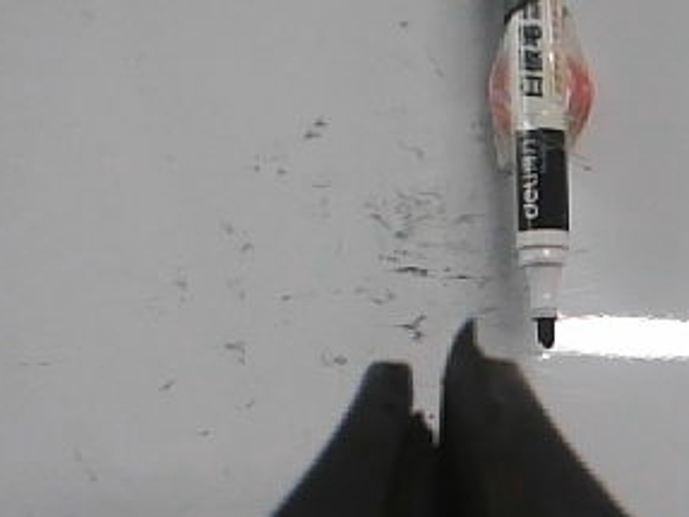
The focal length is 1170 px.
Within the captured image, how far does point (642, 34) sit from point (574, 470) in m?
0.264

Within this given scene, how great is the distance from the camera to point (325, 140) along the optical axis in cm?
34.5

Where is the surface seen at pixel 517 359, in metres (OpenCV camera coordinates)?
(0.049, 0.029, 0.332)

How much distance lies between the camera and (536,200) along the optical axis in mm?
309

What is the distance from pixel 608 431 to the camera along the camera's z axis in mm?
327

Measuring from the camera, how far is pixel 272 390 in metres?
0.337

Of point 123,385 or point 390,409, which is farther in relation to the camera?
point 123,385

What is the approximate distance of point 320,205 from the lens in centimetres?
34.3

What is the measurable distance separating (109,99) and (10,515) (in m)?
0.119

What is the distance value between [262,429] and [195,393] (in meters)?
0.022

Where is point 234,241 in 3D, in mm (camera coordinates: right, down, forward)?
(-32, -5, 344)

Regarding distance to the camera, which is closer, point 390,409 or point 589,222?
point 390,409

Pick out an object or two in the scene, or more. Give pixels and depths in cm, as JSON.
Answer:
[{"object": "whiteboard", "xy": [42, 15], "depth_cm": 35.8}, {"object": "marker", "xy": [536, 135], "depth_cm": 31.0}]

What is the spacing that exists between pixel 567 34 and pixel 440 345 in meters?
0.094

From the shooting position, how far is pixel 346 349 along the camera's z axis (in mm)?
337

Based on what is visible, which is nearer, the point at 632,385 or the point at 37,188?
the point at 632,385

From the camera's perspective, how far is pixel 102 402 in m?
0.341

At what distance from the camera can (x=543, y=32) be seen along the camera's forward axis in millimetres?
312
